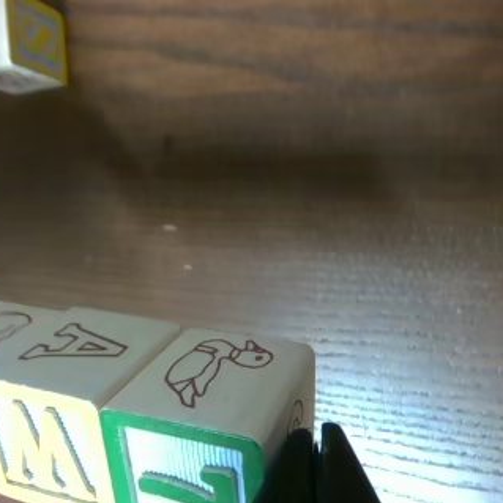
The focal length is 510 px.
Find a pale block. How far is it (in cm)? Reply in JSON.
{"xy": [38, 394], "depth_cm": 9.1}
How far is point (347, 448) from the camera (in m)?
0.082
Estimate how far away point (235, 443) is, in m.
0.080
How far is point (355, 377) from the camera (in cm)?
19.1
